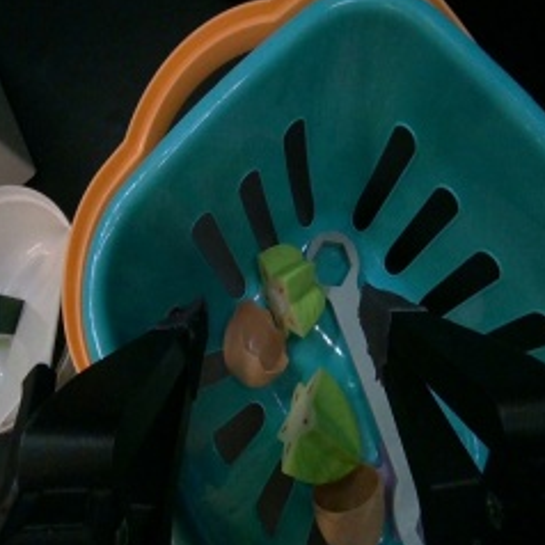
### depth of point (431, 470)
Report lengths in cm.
I'd say 10.4 cm.

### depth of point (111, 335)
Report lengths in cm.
I'd say 13.0 cm.

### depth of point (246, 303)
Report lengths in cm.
I'd say 23.6 cm.

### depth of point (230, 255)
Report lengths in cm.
I'd say 20.7 cm.

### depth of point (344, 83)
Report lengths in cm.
I'd say 16.8 cm.

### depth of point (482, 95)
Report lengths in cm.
I'd say 13.8 cm.

